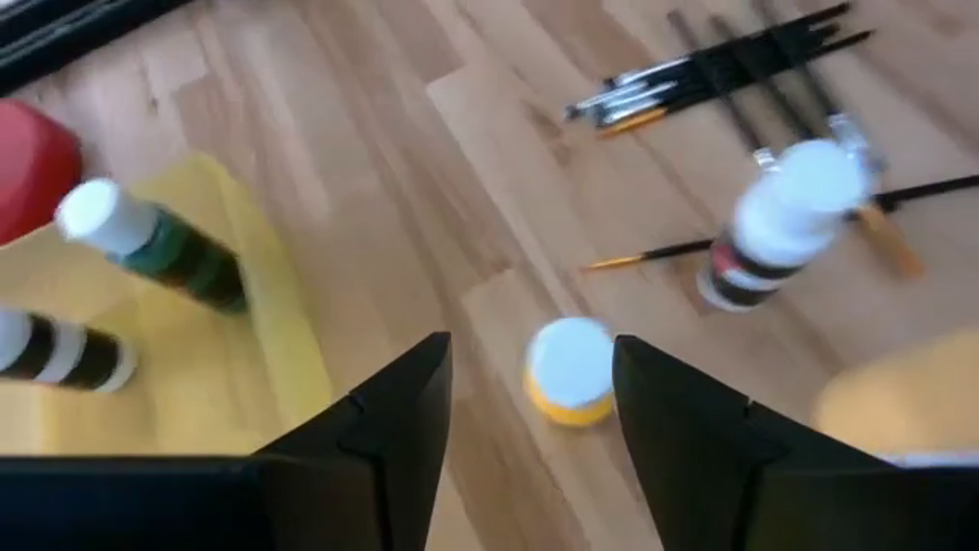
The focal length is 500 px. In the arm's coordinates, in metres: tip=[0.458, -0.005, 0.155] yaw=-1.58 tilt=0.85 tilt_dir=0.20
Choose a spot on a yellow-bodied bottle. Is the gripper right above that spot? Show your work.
Yellow-bodied bottle: at (571, 369)
Going straight down, the gripper lands at: (561, 410)
Offset right in the image ≈ 0.004 m
Offset up in the image ≈ 0.011 m
Image right, in the arm's axes = (cos(yaw), sin(yaw)) = (cos(-1.58), sin(-1.58)) = (-0.009, -1.000)
Image up, in the arm's axes = (-sin(yaw), cos(yaw)) = (1.000, -0.009)
Move = offset right * image right + offset up * image up = 0.004 * (-0.009, -1.000) + 0.011 * (1.000, -0.009) = (0.011, -0.004) m
Target = tip + move = (0.458, -0.005) + (0.011, -0.004) = (0.469, -0.009) m
Distance to move = sqrt(0.011^2 + (-0.004)^2) = 0.012 m
Lined up (within 0.02 m)? 0.012 < 0.02, so yes
